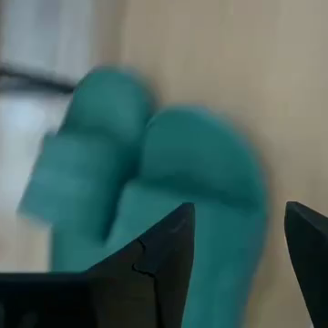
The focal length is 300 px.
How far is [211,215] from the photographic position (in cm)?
17.6

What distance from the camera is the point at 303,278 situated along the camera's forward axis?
8.1 centimetres

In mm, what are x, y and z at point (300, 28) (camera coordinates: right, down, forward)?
(88, -88, 180)

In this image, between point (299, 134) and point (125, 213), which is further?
point (125, 213)

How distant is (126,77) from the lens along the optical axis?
0.234m

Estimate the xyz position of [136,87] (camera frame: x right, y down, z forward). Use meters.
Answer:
(-0.020, -0.058, 0.232)

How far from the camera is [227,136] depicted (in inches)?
7.47

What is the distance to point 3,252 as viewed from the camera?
381 millimetres

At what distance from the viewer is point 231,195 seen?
7.34 inches

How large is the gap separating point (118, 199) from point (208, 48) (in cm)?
13.1

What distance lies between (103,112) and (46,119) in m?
0.121

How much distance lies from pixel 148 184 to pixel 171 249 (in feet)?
0.435

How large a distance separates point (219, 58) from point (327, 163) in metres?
0.108

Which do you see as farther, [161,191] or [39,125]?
[39,125]

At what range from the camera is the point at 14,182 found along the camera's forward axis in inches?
14.51

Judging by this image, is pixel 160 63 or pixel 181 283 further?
pixel 160 63

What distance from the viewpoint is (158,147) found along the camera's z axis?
8.46 inches
